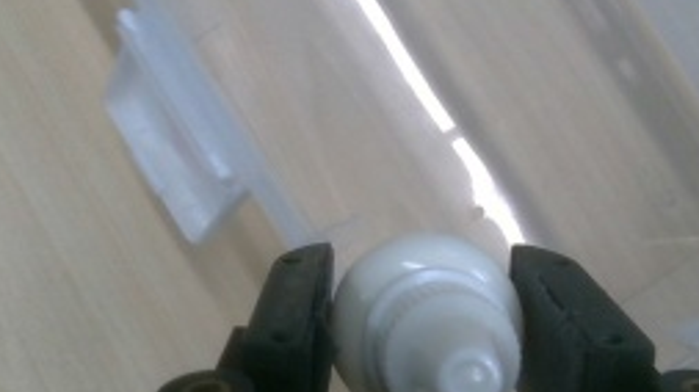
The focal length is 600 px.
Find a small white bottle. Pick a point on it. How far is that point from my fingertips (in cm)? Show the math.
Where the fingertips would meet: at (410, 297), depth ≈ 11.2 cm
Small white bottle: at (426, 318), depth ≈ 8.0 cm
Ahead = object depth − fingertip depth = 8.0 − 11.2 = -3.2 cm
Right of the fingertips ≈ 0.0 cm
Down from the fingertips ≈ 0.1 cm
Distance = √(ahead² + right² + down²) = √((-3.2)² + 0.0² + 0.1²) = 3.2 cm
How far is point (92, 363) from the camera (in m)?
0.278
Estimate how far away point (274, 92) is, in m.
0.283
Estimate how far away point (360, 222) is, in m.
0.283
